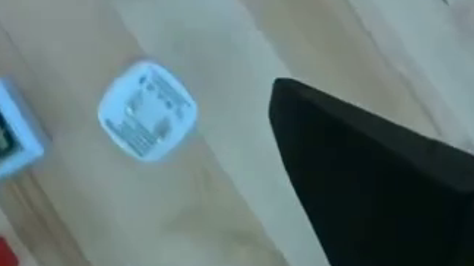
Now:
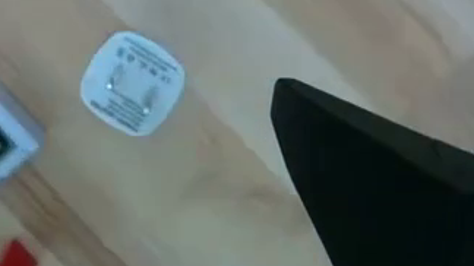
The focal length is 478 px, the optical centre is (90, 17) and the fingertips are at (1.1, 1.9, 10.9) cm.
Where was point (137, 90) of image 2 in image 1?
[151, 119]
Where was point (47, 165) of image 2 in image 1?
[47, 173]
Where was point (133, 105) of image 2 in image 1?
[144, 132]
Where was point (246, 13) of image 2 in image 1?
[261, 66]
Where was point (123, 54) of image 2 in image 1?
[144, 83]
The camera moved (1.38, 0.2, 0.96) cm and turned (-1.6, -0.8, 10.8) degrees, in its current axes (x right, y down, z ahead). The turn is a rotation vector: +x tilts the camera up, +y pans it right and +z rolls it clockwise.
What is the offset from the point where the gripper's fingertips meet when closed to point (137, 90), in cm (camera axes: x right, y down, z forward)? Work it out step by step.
In image 1: (151, 119)
Lens distortion: small
Without the rotation = (151, 119) rotated by (1.6, 0.8, -10.8) degrees = (174, 92)
Disparity in x = 174 - 137 = 37 px
Pixels from centre = 174 - 90 = 84 px
Depth = (focal length * move right - pixels from centre * move ahead) / disparity = (478 * 1.38 - 84 * 0.96) / 37 = (659.64 - 80.64) / 37 = 579 / 37 = 15.6 cm
Right of the camera = (x - centre x) * depth / focal length = (137 - 90) * 15.6 / 478 = 1.5 cm
Down from the camera = (y - centre y) * depth / focal length = (90 - 17) * 15.6 / 478 = 2.4 cm
From the fingertips = (right, down, depth) - fingertips = (1.5, 2.4, 15.6) - (1.1, 1.9, 10.9) = (0.4, 0.5, 4.7) cm
Between the fingers? no
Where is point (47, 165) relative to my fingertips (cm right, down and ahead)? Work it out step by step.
In image 1: (47, 173)
Lens distortion: small
Without the rotation = (47, 173) rotated by (1.6, 0.8, -10.8) degrees = (82, 163)
Disparity in x = 82 - 47 = 35 px
Pixels from centre = 82 - 90 = -8 px
Depth = (focal length * move right - pixels from centre * move ahead) / disparity = (478 * 1.38 - (-8) * 0.96) / 35 = (659.64 - (-7.68)) / 35 = 667.32 / 35 = 19.1 cm
Right of the camera = (x - centre x) * depth / focal length = (47 - 90) * 19.1 / 478 = -1.7 cm
Down from the camera = (y - centre y) * depth / focal length = (165 - 17) * 19.1 / 478 = 5.9 cm
From the fingertips = (right, down, depth) - fingertips = (-1.7, 5.9, 19.1) - (1.1, 1.9, 10.9) = (-2.8, 4.0, 8.2) cm
Between the fingers? no
